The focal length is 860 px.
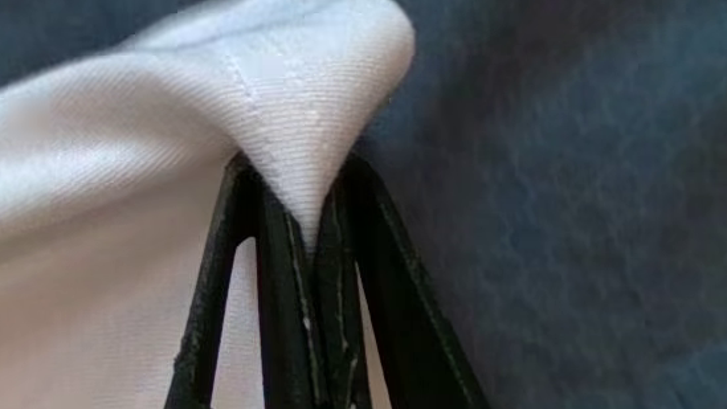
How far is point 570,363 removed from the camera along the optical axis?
0.178 m

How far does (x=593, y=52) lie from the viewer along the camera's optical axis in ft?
0.598

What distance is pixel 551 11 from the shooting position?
183 mm

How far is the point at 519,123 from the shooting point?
0.181 m

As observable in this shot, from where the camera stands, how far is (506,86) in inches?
7.14

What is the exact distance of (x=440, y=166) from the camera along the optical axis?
18.1cm

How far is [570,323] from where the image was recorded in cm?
17.9

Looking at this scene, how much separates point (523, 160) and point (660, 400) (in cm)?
5.4

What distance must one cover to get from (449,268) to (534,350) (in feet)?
0.076

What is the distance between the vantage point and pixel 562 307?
0.587 ft

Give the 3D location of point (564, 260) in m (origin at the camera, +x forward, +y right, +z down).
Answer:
(0.179, 0.039, 0.011)

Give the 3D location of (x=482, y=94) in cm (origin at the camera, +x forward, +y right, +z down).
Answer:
(18.1, 2.4, -2.3)

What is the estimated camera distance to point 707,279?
17.9 cm

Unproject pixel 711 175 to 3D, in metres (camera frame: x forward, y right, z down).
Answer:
(0.181, 0.068, -0.006)
